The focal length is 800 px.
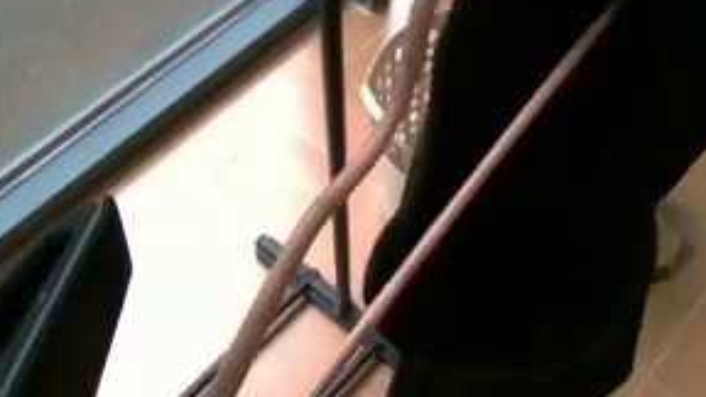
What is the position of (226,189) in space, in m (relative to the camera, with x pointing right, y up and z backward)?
(-0.222, 0.014, -1.426)

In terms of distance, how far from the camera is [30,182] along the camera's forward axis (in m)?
1.37

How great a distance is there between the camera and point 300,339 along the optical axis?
125.6cm

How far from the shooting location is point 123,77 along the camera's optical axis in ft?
4.84

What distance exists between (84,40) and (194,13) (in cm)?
25.0

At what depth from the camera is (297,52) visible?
1621 millimetres

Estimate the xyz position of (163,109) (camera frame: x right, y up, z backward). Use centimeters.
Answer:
(-34.2, 16.0, -146.5)

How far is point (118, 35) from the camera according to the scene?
1414 millimetres

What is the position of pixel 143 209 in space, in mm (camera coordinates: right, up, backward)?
(-364, -20, -1402)

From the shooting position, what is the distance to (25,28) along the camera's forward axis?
1255 millimetres

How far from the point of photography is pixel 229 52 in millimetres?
1542

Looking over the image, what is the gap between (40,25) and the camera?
1.27 meters

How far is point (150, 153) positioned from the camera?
1472mm
